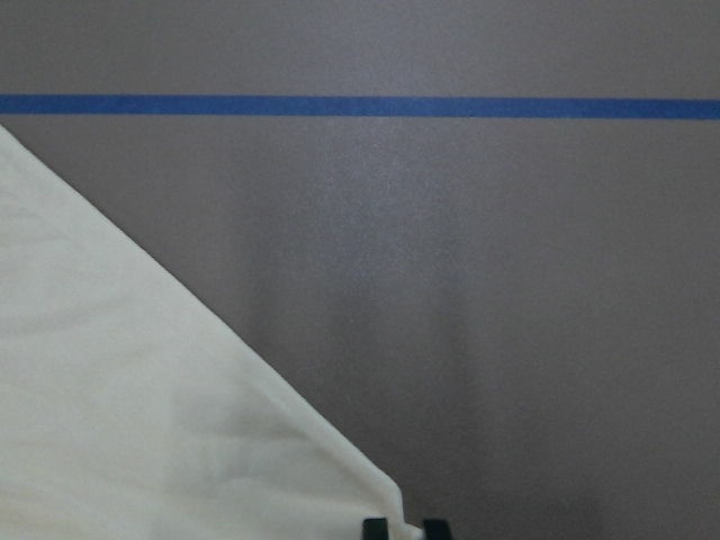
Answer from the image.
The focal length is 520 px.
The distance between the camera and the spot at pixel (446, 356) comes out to 18.1 cm.
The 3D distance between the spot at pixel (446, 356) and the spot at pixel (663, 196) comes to 10.8 cm.
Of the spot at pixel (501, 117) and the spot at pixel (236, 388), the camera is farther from the spot at pixel (501, 117).
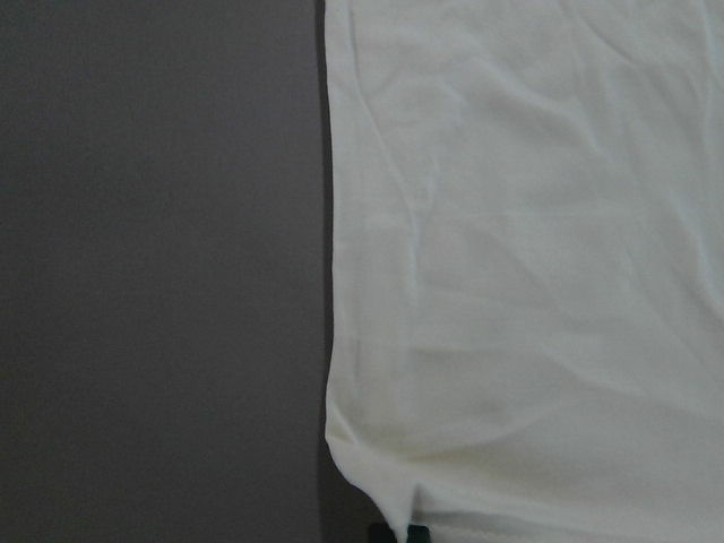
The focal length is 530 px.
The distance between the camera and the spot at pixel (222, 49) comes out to 18.7 cm.
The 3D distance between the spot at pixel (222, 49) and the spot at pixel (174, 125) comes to 3.3 cm.
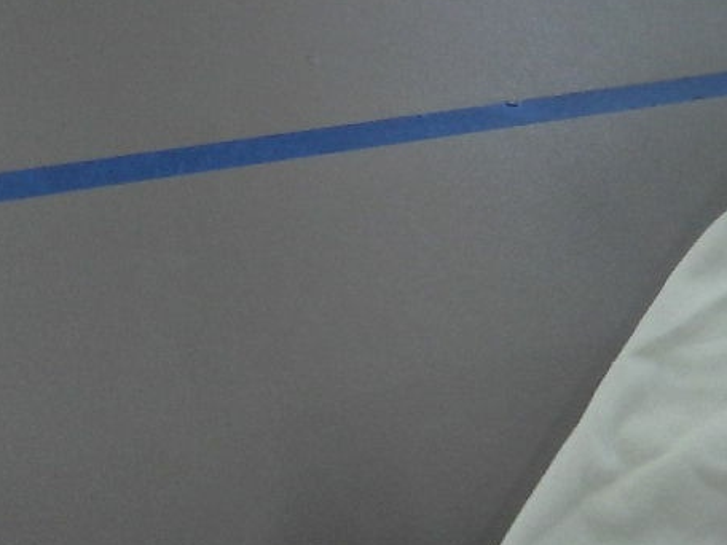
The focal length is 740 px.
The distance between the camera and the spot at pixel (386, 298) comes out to 20.5 cm.
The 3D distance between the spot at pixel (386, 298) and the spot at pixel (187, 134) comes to 7.9 cm.
